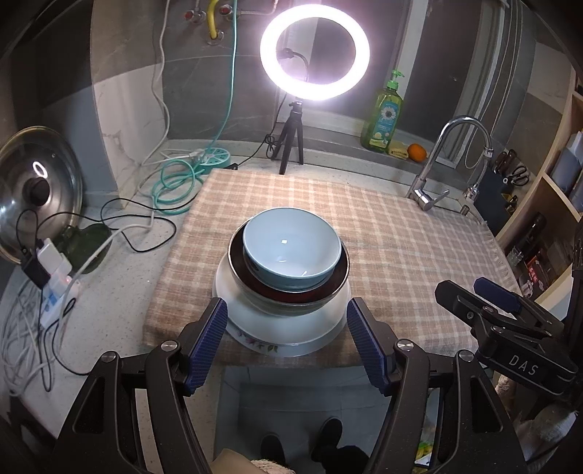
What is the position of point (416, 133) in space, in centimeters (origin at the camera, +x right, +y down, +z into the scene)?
(52.0, -43.7, 71.8)

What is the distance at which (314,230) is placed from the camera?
0.275 meters

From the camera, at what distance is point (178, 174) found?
0.559m

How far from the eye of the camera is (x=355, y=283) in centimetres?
37.1

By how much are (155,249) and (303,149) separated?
0.510 m

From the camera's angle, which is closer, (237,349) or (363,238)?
(237,349)

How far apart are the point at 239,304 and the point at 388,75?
817 mm

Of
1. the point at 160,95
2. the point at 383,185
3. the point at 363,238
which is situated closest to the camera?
the point at 363,238

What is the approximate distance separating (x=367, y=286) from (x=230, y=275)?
9.17 inches

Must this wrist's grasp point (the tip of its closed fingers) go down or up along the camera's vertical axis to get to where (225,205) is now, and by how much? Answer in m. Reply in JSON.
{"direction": "up", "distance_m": 0.113}

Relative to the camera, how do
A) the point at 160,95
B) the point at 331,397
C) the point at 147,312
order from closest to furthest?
1. the point at 147,312
2. the point at 160,95
3. the point at 331,397

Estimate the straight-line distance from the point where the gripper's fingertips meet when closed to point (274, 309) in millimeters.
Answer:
104

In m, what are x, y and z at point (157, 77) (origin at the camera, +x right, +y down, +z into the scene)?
(-0.378, -0.481, 0.436)

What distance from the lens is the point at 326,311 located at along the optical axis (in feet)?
0.880

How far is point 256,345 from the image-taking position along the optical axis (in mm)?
258

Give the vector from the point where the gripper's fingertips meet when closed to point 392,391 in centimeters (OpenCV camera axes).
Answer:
(3.9, 2.0, -6.8)

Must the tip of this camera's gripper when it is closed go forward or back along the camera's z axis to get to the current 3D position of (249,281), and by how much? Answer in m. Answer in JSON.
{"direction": "forward", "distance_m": 0.093}

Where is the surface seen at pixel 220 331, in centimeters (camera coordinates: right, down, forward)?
(-3.5, 4.8, 10.9)

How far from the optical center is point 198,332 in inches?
3.46

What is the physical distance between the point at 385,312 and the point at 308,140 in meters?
0.535

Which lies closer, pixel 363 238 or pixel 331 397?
pixel 363 238

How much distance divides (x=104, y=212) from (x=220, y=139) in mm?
414

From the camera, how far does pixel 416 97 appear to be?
59.9 cm

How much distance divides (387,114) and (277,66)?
354 mm

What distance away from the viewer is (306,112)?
2.215ft

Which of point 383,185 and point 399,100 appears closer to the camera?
point 399,100

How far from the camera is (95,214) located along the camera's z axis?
1.344 feet
